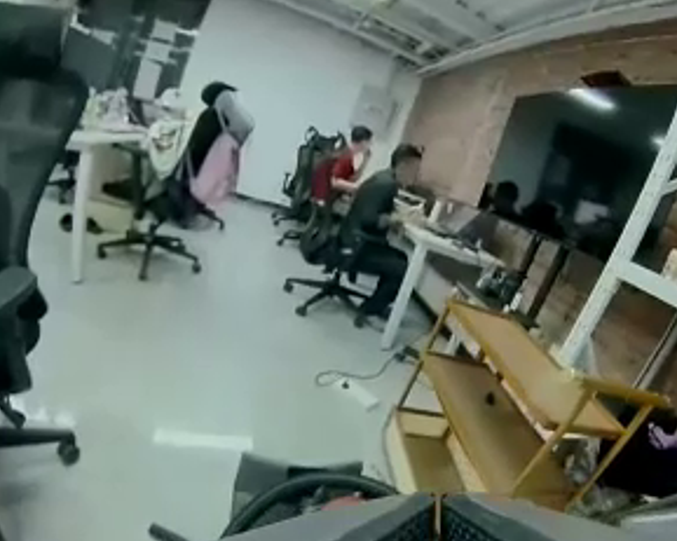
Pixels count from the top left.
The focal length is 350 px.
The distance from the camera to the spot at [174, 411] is 126 centimeters.
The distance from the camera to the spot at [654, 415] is 68 centimeters.
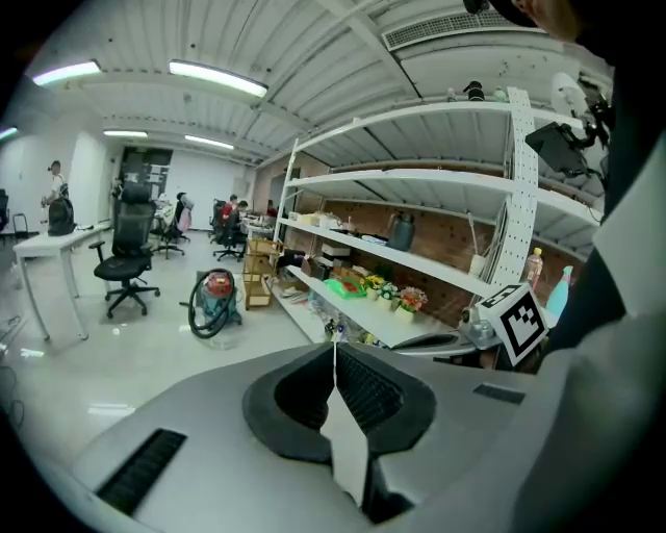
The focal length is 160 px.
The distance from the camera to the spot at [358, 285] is 127 centimeters.
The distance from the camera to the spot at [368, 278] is 123 centimeters.
